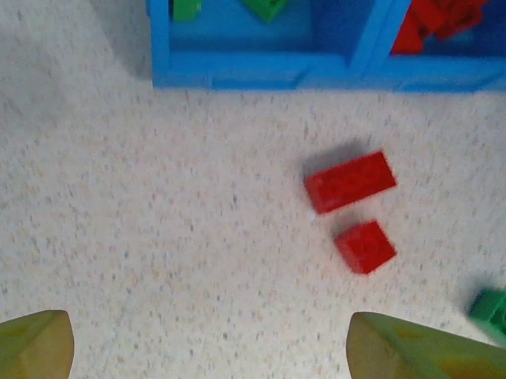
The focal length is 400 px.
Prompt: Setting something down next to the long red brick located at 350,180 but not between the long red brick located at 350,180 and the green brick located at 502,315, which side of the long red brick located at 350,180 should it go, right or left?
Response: left

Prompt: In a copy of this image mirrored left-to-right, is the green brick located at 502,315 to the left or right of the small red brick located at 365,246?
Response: left

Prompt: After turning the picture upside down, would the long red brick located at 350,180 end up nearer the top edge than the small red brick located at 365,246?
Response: no

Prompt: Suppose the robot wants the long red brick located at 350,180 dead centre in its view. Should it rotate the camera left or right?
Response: right

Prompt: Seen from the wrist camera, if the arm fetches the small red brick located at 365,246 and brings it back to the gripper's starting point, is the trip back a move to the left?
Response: yes

